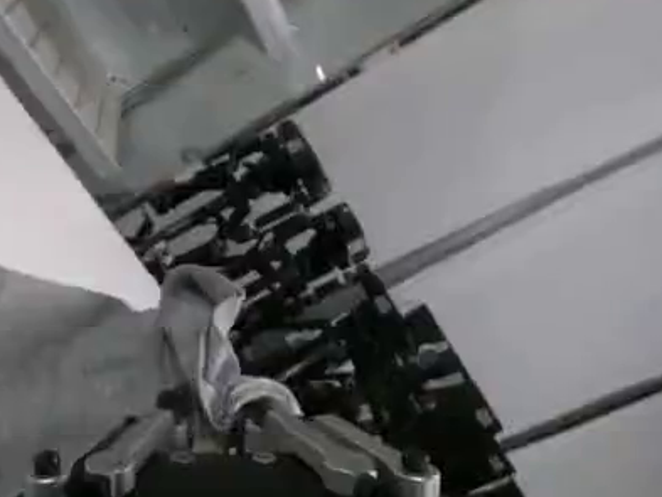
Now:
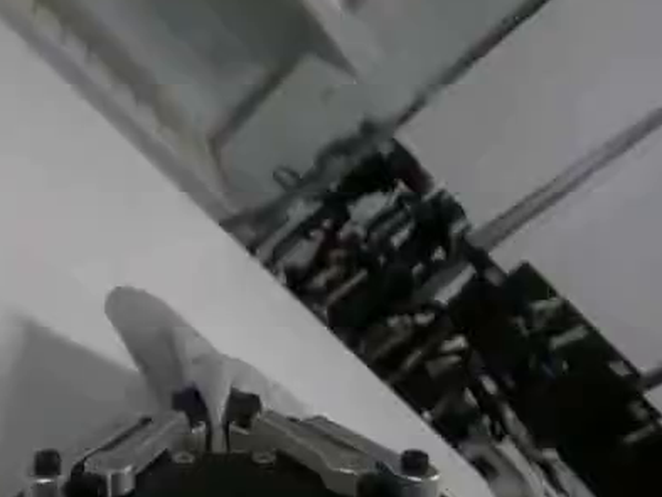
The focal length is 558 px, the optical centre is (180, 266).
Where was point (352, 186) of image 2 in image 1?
[256, 178]
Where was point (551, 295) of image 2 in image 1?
[438, 339]
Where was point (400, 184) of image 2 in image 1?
[300, 185]
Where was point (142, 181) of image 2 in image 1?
out of view
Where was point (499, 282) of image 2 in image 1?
[386, 310]
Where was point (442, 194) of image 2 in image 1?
[342, 207]
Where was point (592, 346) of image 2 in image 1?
[465, 393]
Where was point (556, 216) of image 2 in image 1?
[459, 265]
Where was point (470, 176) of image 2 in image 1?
[386, 208]
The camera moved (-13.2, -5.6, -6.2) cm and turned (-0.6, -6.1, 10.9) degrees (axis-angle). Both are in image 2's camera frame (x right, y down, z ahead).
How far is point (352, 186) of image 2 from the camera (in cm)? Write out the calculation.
Same point in image 1: (256, 178)
Lens distortion: small
Corrected for the turn = (256, 178) rotated by (0.6, 6.1, -10.9) degrees = (298, 152)
Disparity in x = 298 - 352 = -54 px
Pixels from centre = 298 - 180 = 118 px
Depth = (focal length · move right - pixels from centre · move ahead) / disparity = (558 · (-13.2) - 118 · (-6.2)) / (-54) = (-7365.6 - (-731.6)) / (-54) = -6634 / (-54) = 122.9 cm
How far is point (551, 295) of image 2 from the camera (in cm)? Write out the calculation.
Same point in image 1: (438, 339)
Lens distortion: small
Corrected for the turn = (438, 339) rotated by (0.6, 6.1, -10.9) degrees = (523, 278)
Disparity in x = 523 - 551 = -28 px
Pixels from centre = 523 - 180 = 343 px
Depth = (focal length · move right - pixels from centre · move ahead) / disparity = (558 · (-13.2) - 343 · (-6.2)) / (-28) = (-7365.6 - (-2126.6)) / (-28) = -5239 / (-28) = 187.1 cm
